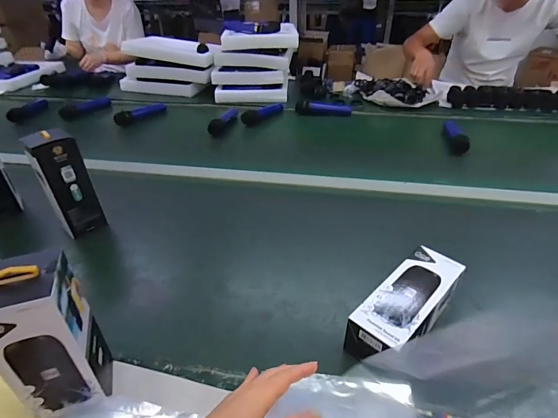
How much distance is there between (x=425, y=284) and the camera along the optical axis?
50.0 cm

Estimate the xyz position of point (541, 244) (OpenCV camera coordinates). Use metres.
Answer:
(0.610, 0.082, 0.812)

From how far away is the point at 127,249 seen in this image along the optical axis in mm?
823

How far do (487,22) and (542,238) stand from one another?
111.5cm

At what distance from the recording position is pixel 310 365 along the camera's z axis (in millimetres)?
352

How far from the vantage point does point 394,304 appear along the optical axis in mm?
473

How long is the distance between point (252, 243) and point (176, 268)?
226 mm

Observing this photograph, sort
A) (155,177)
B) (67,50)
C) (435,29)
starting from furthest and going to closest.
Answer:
(67,50)
(435,29)
(155,177)

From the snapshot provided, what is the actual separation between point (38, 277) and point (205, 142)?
112.7 cm

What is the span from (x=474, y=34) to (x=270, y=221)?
1.263 meters

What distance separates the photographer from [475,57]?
1.565 metres

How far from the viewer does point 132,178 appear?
80.2 centimetres

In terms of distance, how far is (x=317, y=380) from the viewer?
0.447 m

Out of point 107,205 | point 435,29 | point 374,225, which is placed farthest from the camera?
point 435,29

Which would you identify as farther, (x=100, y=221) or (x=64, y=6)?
(x=64, y=6)

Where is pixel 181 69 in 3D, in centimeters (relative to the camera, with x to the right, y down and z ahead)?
(-41.8, -59.9, 149.7)

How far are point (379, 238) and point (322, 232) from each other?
165 millimetres

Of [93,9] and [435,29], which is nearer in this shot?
[435,29]

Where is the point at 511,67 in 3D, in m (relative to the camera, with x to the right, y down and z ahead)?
(1.042, -0.637, 1.570)

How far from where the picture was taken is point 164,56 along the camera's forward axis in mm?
1481

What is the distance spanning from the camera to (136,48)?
1479 mm

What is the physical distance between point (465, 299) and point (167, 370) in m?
0.748

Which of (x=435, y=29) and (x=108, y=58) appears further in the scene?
(x=108, y=58)
